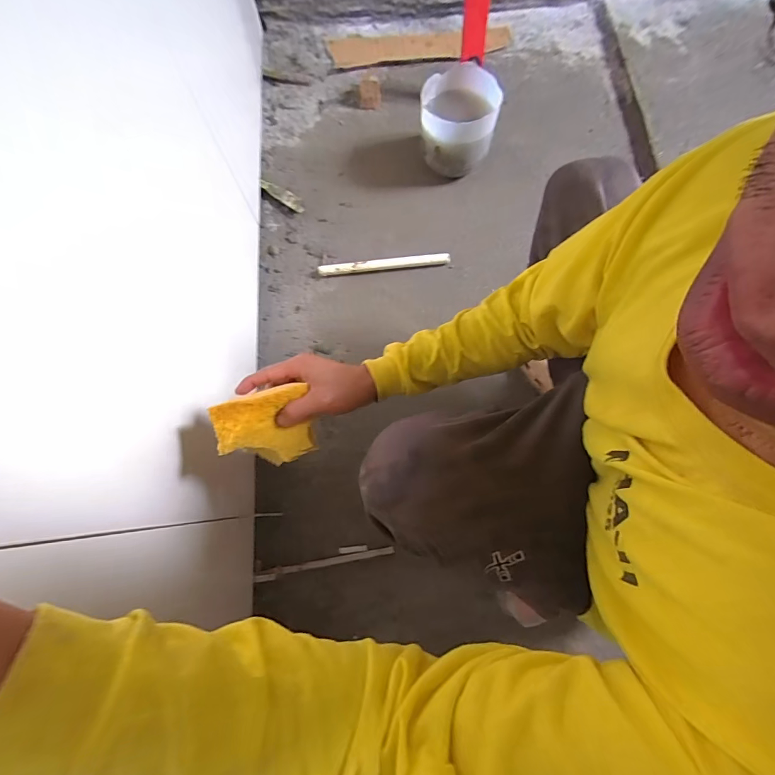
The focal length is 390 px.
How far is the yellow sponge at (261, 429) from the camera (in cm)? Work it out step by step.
Opposite edges: (211, 424), (310, 424)
True size ~ 11.0 cm
Apparent size = 310 - 211 = 99 px
Distance from the camera = focal length * true size / apparent size = 390 * 11.0 / 99 = 43.3 cm
